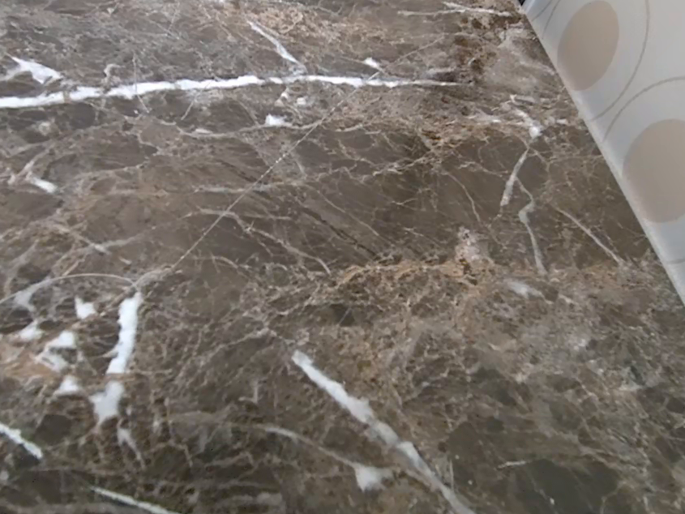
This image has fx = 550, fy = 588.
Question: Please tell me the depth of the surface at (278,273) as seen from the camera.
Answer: 19.6 centimetres

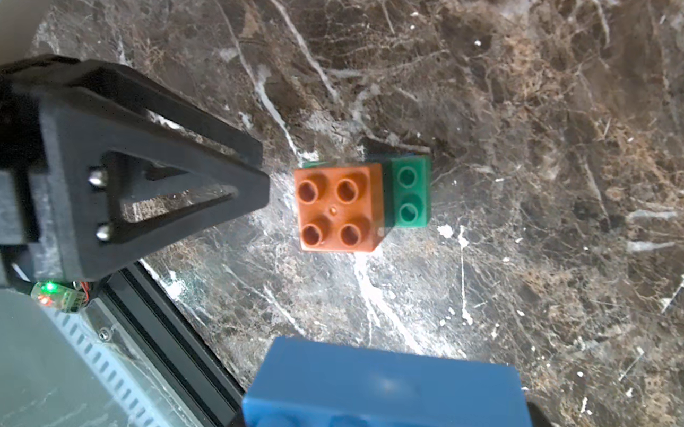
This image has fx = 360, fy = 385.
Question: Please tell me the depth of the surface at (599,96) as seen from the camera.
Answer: 17.8 centimetres

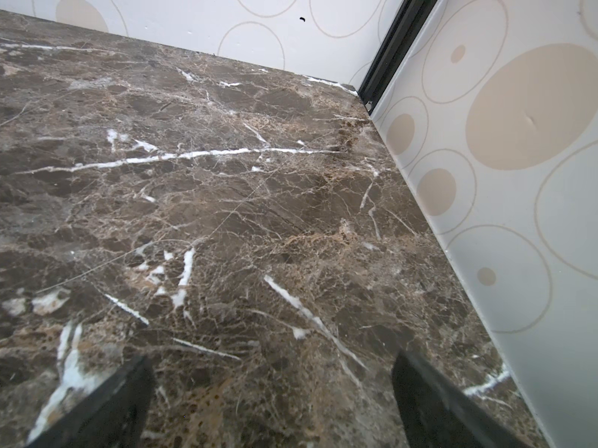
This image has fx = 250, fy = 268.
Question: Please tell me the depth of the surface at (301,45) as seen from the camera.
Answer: 38.4 centimetres

